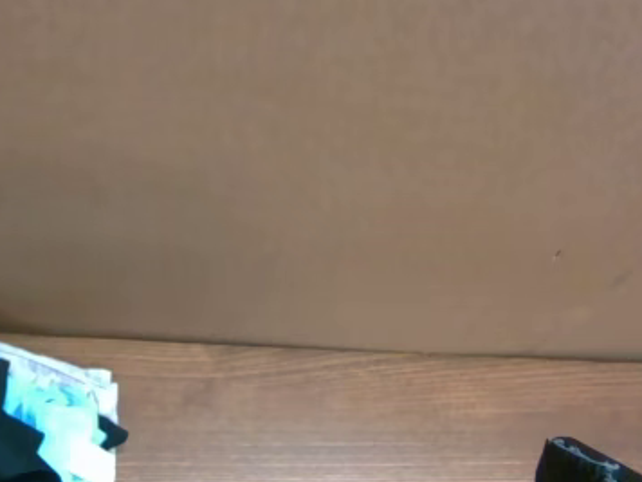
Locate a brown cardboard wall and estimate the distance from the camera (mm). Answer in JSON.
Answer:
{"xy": [276, 123], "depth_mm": 420}

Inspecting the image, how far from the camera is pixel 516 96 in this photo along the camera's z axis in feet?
1.373

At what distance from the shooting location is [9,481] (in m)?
0.397

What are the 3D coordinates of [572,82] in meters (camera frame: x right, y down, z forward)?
(0.168, -0.107, 0.413)

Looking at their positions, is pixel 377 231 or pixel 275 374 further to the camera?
pixel 275 374

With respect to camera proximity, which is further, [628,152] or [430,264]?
[430,264]

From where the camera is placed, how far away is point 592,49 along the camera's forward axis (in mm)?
394

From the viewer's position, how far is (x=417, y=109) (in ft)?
1.381

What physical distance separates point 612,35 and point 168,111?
0.290m

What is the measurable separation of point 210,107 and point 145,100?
4.4 centimetres

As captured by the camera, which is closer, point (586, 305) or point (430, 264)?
point (430, 264)

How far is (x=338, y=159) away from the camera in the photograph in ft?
1.491

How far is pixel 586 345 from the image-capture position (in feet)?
2.517

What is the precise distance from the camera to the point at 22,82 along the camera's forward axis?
37.0 centimetres

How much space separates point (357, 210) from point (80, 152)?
23.0 cm

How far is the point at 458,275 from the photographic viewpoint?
1.981ft

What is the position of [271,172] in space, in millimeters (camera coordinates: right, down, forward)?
(-40, -54, 459)

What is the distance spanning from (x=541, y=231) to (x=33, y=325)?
0.536 meters
